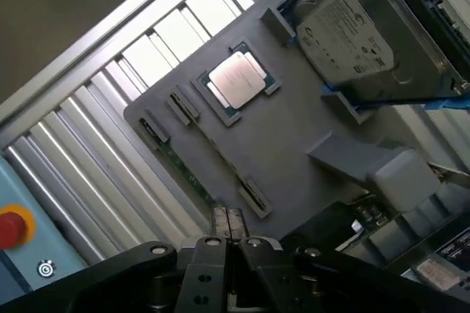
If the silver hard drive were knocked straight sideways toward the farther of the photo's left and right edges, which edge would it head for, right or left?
Left
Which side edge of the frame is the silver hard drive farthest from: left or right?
Left
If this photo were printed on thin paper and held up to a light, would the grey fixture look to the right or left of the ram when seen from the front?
Right
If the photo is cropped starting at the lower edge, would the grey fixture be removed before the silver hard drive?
Yes
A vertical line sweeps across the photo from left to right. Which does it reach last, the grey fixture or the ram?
The grey fixture
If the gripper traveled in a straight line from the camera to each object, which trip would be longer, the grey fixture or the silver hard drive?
The grey fixture
